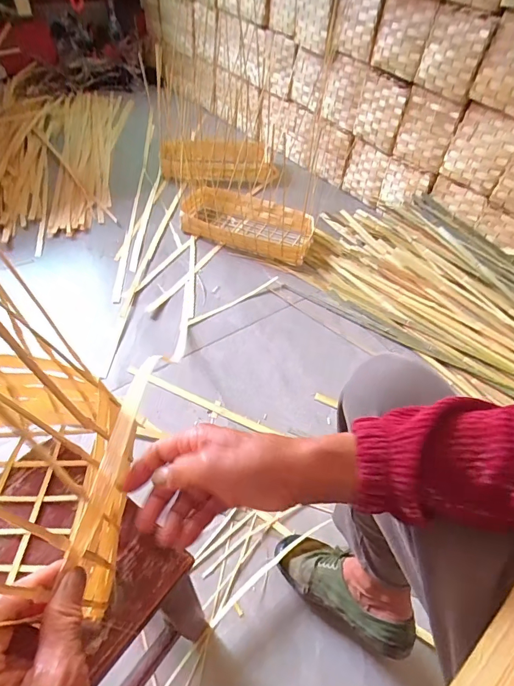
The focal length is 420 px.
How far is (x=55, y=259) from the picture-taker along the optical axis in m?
1.275

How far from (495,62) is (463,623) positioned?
125.5 centimetres

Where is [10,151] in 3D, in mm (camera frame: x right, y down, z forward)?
(-990, -769, 1669)

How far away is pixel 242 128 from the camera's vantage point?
194.4 centimetres

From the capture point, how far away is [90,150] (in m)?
1.683

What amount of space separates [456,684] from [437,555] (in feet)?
0.274

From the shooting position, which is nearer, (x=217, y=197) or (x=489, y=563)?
(x=489, y=563)

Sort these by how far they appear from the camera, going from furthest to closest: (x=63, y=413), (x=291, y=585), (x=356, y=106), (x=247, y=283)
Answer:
(x=356, y=106)
(x=247, y=283)
(x=291, y=585)
(x=63, y=413)

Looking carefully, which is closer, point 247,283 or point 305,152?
point 247,283

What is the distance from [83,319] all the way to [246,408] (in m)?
0.503

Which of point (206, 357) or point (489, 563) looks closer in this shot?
point (489, 563)

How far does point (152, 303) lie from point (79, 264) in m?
0.327

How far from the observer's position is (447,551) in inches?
12.57

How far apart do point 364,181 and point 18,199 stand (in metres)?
1.235

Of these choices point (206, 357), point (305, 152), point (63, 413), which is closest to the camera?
point (63, 413)

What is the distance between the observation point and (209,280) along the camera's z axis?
1225 millimetres

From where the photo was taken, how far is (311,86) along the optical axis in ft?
5.160

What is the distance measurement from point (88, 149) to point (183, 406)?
4.293ft

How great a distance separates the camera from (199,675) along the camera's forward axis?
61.3 cm

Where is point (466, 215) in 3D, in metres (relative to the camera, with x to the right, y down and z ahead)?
(0.628, -0.383, 1.245)

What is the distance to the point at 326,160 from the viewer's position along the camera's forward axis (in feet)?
5.376

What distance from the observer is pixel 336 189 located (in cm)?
154.1

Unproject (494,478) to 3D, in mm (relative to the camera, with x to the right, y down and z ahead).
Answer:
(160, 91, 280)
